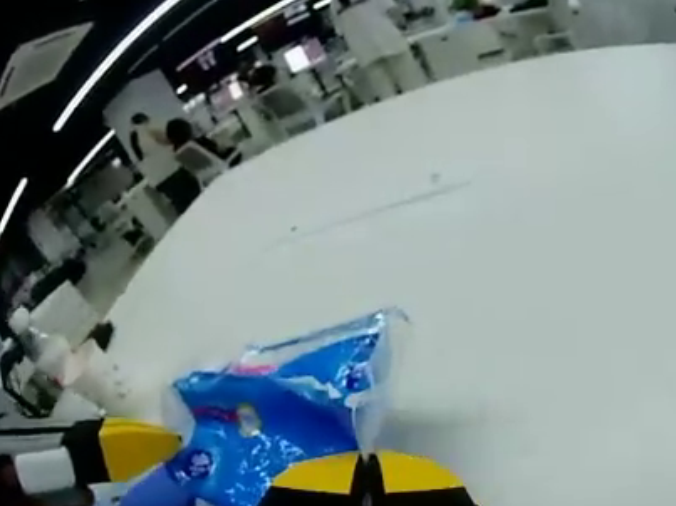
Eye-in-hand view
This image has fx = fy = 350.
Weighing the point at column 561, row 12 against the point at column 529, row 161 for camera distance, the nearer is the point at column 529, row 161.
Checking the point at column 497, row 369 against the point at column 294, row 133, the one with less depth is the point at column 497, row 369.
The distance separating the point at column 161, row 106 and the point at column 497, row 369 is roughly 5.24 m.
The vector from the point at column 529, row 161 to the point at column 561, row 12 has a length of 2.89 m.
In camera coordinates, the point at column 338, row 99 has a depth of 2.64 m.
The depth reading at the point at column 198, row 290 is 0.49 m.
